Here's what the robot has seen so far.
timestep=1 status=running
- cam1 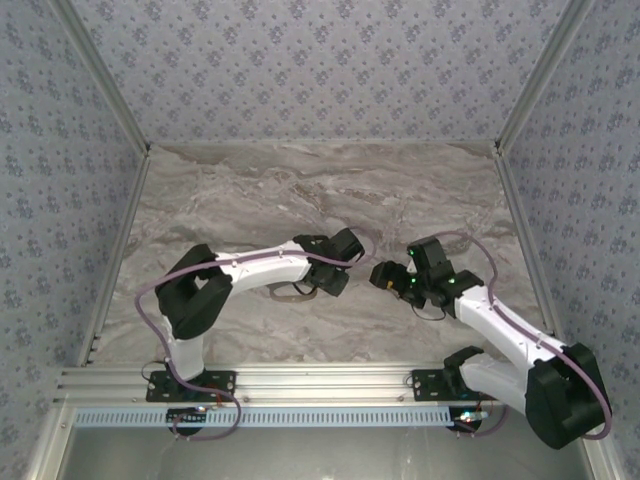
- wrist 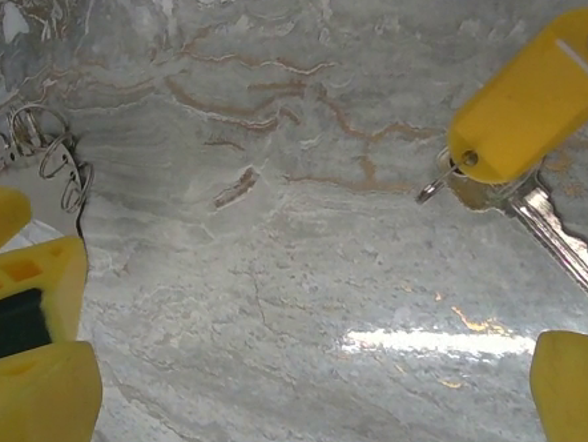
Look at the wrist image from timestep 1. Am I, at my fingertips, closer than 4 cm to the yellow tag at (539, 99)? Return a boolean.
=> False
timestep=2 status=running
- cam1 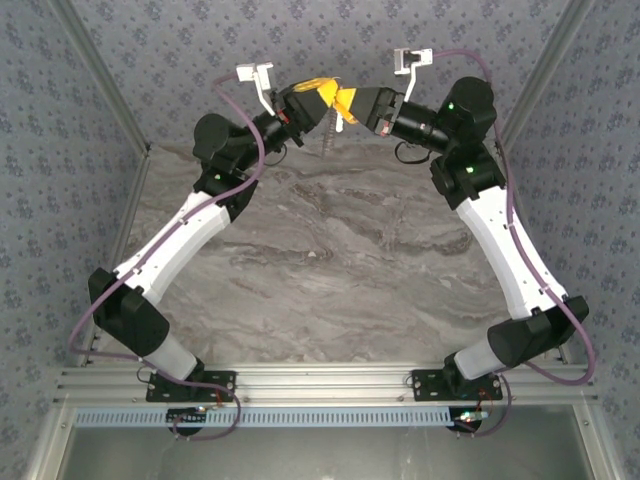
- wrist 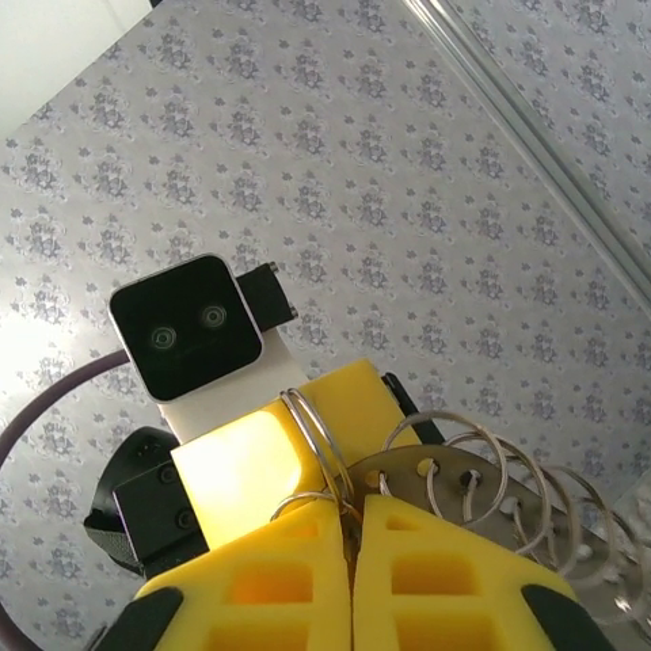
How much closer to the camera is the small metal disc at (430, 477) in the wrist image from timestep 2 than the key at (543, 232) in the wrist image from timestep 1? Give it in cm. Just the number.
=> 2.7
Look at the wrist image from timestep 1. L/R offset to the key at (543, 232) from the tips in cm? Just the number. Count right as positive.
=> 5.7
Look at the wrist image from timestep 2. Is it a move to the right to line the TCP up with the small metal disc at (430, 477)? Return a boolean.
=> True
